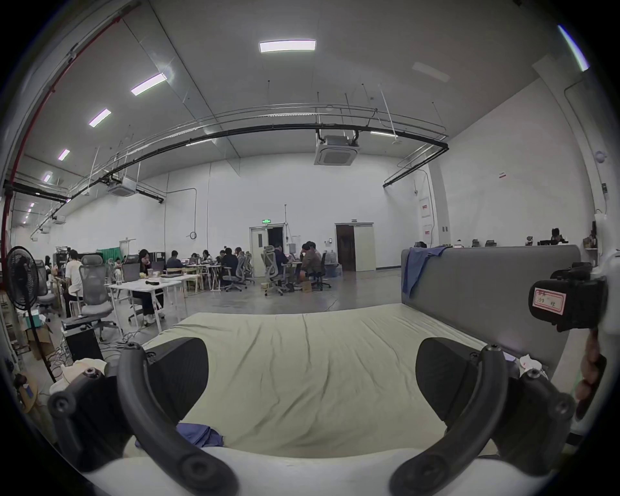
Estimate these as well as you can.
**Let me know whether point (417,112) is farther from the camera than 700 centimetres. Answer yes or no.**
no

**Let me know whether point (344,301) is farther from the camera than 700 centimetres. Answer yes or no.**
no

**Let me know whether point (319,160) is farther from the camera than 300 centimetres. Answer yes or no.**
yes

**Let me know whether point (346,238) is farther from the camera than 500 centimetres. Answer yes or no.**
yes

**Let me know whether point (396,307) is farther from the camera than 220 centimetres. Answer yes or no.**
no

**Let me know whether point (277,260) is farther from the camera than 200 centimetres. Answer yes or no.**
yes

